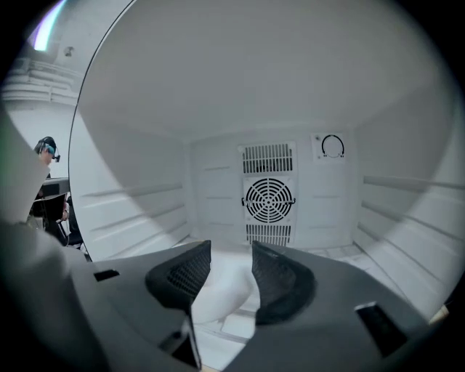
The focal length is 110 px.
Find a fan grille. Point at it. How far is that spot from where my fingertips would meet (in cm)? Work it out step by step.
Where the fingertips would meet: at (225, 239), depth ≈ 10.7 cm
Fan grille: at (269, 197), depth ≈ 18.4 cm
Ahead = object depth - fingertip depth = 18.4 - 10.7 = 7.7 cm
Right of the fingertips ≈ 7.2 cm
Down from the fingertips ≈ -3.5 cm
Distance = sqrt(ahead^2 + right^2 + down^2) = sqrt(7.7^2 + 7.2^2 + (-3.5)^2) = 11.1 cm
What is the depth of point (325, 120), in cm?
13.3
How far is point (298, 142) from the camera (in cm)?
16.4
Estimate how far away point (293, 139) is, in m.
0.165
